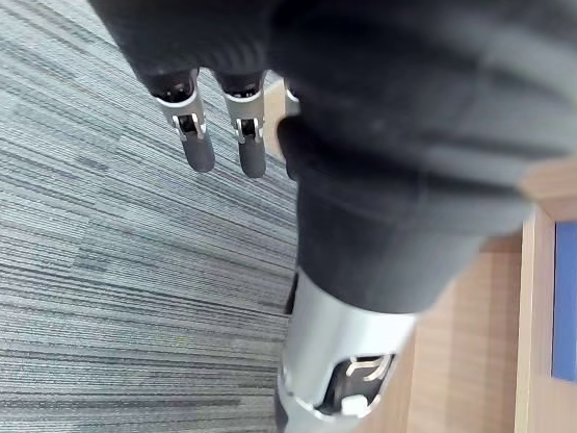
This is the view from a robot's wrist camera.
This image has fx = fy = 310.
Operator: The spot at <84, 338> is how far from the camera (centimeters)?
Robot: 50.2
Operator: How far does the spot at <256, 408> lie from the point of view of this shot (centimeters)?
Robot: 68.2
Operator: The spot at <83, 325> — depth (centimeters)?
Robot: 50.3
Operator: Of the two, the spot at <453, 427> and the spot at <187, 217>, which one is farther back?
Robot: spot at <453, 427>
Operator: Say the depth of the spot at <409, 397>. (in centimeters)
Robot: 91.0
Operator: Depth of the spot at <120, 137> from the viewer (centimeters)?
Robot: 56.9
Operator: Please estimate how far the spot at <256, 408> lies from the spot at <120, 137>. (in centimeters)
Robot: 61.7
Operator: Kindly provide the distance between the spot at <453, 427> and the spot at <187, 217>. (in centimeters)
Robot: 85.9
